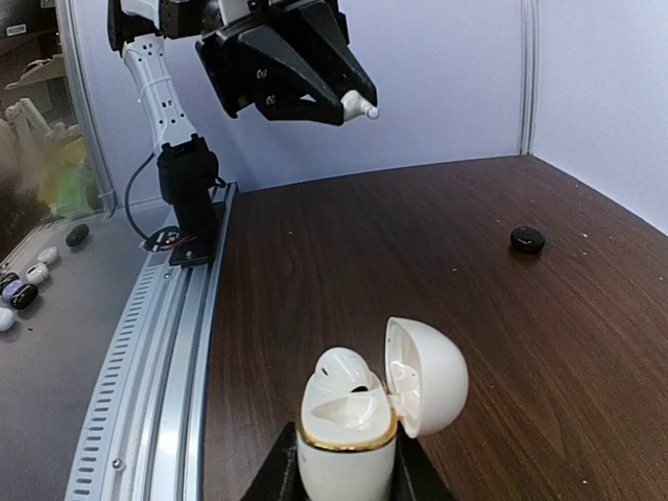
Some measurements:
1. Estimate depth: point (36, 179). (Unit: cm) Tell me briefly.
Point (36, 179) is at a depth of 70.8 centimetres.
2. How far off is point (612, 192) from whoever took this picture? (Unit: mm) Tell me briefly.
The camera is separated from point (612, 192) by 558 millimetres.
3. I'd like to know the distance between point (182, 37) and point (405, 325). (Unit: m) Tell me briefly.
The direct distance between point (182, 37) and point (405, 325) works out to 0.321 metres.
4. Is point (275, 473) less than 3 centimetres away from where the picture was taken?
no
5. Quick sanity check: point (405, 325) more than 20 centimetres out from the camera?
no
